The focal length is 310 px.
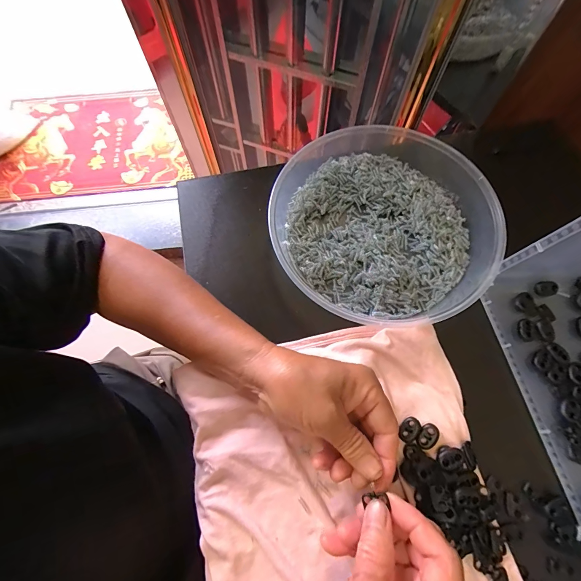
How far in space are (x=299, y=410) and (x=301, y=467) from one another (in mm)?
84

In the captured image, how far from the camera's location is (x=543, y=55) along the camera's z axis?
0.379 meters

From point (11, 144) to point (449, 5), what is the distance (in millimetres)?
1761

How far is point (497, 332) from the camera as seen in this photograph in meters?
0.299

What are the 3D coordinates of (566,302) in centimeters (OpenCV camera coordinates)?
(27.8, 1.2, 30.8)

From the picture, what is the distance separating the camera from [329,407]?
20.5 cm

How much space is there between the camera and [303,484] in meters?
0.252

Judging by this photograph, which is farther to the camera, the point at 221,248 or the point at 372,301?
the point at 221,248

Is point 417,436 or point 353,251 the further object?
point 353,251

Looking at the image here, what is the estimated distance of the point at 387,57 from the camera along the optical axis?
0.388 meters

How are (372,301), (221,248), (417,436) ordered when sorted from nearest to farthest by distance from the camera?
(417,436)
(372,301)
(221,248)

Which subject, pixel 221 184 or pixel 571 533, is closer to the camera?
pixel 571 533

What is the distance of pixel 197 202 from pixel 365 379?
269mm

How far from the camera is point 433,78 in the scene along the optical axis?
1.218 feet

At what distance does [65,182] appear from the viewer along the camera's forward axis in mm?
1348

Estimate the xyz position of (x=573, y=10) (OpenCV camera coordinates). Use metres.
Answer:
(0.320, -0.316, 0.346)

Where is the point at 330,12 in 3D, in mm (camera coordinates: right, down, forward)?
(48, -329, 361)

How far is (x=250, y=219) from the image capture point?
35.3 cm

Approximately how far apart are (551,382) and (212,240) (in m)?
0.358

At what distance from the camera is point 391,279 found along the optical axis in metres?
0.306

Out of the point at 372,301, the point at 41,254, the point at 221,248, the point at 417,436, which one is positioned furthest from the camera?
the point at 221,248

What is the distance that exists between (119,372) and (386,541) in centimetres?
40.4

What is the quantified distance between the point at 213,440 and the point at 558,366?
319 millimetres
